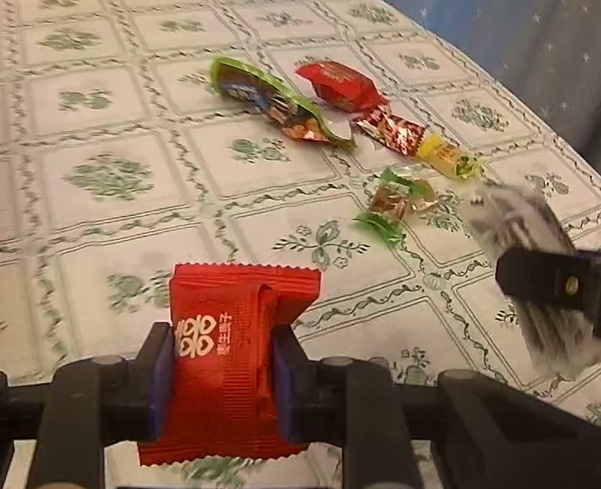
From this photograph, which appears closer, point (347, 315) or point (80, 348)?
point (80, 348)

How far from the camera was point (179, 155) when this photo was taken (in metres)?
0.348

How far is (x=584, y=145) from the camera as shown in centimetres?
126.1

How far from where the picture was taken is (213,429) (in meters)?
0.132

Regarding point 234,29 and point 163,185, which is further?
point 234,29

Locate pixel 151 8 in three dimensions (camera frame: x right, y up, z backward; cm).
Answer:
(-13.5, 21.8, -47.5)

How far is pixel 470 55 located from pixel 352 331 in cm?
103.8

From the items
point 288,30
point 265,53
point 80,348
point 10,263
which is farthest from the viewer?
point 288,30

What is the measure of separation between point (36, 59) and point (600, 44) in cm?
111.9

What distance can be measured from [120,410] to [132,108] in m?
0.319

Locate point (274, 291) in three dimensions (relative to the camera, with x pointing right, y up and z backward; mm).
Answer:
(-7, -13, -152)

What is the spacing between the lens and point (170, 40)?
0.438 metres

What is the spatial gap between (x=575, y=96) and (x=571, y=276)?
1158 millimetres

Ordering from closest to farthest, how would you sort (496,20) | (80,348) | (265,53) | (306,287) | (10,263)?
(306,287) → (80,348) → (10,263) → (265,53) → (496,20)

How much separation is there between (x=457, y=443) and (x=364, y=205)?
271mm

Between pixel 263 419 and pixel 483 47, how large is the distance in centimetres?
118.5

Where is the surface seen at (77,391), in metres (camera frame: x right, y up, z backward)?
(-0.036, -0.025, -0.085)

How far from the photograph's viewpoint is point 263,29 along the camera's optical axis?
0.480 metres

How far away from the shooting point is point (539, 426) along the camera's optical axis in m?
0.082

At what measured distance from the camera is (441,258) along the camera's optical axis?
1.079ft

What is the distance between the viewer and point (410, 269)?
317 mm

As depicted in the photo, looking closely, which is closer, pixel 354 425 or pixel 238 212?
pixel 354 425

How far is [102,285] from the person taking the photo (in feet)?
0.889
